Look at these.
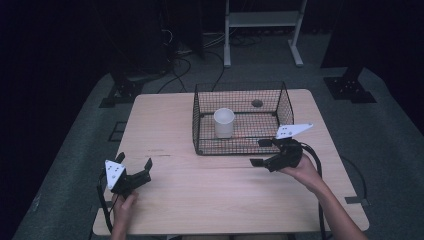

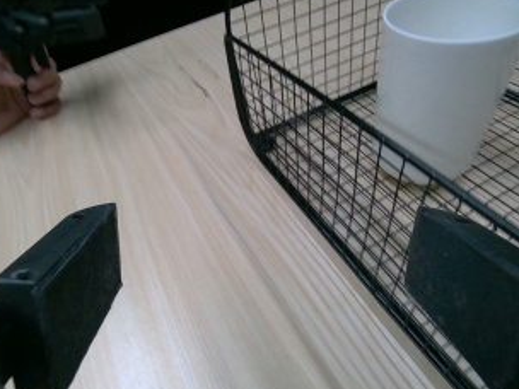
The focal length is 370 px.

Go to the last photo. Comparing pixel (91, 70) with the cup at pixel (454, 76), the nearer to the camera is the cup at pixel (454, 76).
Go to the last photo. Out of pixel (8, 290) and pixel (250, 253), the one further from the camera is pixel (250, 253).
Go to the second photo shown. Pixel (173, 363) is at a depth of 20.2 centimetres.
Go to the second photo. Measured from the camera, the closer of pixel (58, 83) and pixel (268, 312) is pixel (268, 312).
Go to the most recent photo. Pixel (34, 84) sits 36.8 centimetres from the camera.
